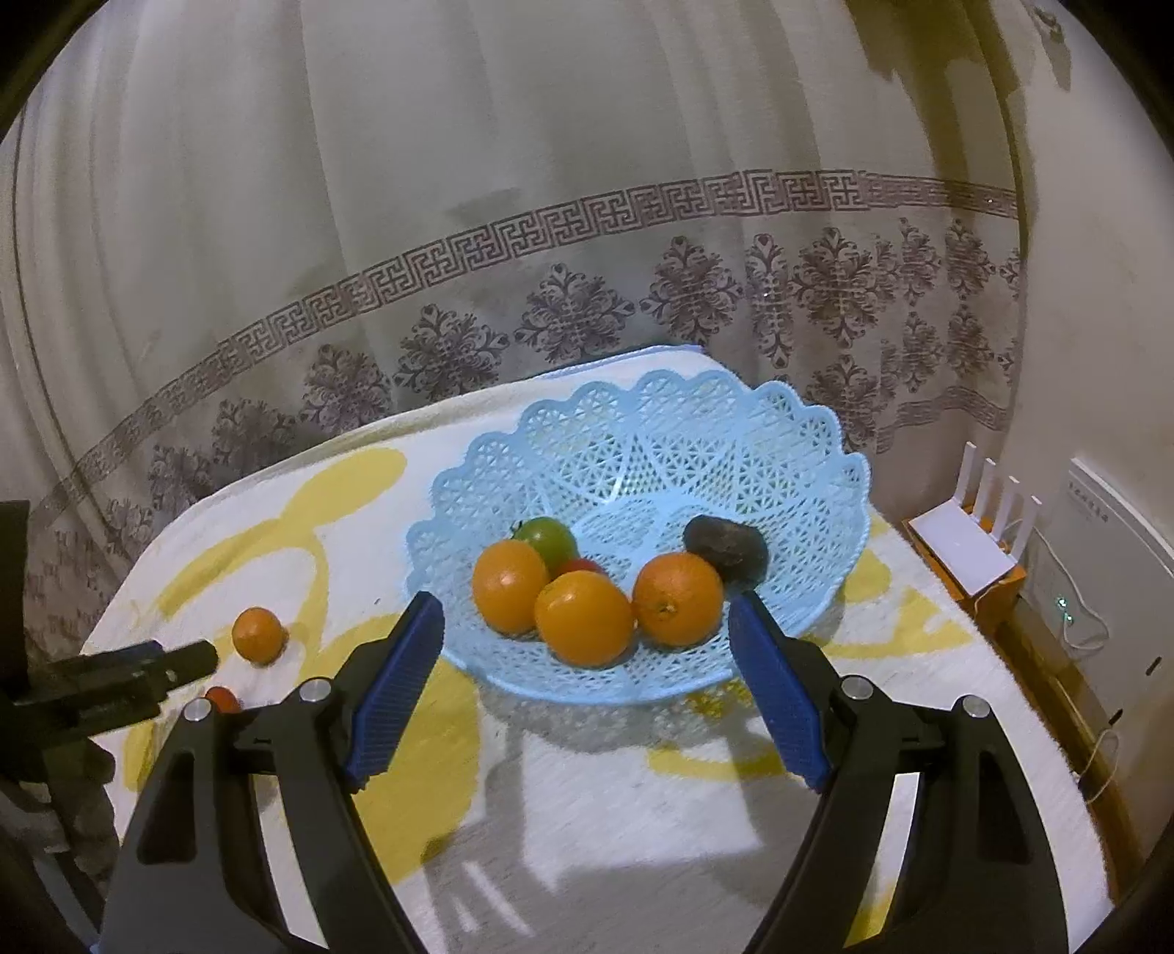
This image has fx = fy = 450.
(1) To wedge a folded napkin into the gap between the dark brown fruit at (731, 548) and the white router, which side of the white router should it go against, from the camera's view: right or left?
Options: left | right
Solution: left
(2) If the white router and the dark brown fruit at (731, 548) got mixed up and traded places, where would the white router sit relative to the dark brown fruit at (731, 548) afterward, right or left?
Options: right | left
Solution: left
